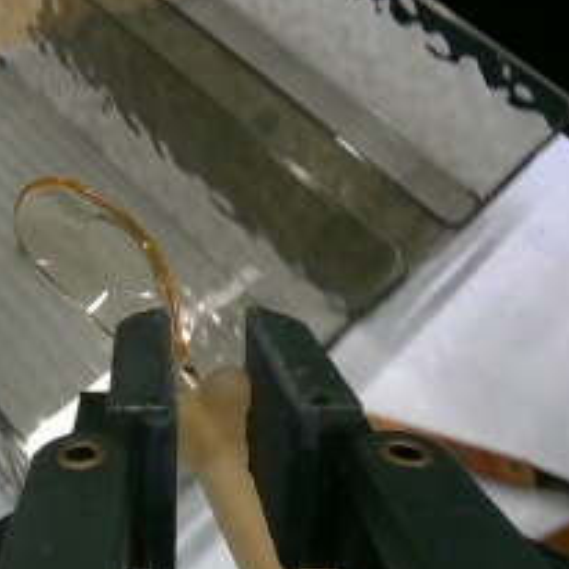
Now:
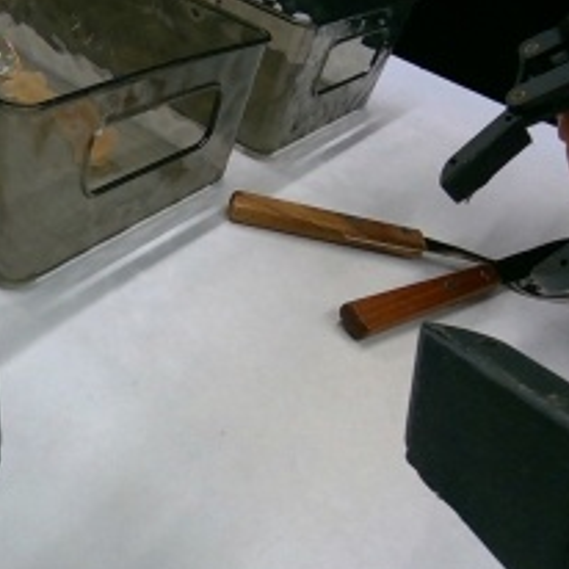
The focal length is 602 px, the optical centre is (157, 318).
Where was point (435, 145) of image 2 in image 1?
[554, 271]
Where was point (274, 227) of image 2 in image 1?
hidden
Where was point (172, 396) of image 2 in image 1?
out of view
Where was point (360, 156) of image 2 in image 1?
[470, 303]
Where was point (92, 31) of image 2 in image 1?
[181, 160]
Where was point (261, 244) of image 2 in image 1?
hidden
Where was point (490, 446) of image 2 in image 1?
on the gripper
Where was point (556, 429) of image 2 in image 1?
on the gripper
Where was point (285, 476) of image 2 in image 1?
out of view
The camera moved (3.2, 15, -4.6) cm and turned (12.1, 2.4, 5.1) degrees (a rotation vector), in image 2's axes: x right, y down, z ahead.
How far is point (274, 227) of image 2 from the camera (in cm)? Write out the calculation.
In image 1: hidden, so can't triangulate
Depth ≈ 29.6 cm
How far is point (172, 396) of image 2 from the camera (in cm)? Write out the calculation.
In image 1: out of view, so can't triangulate
Depth ≈ 21.4 cm
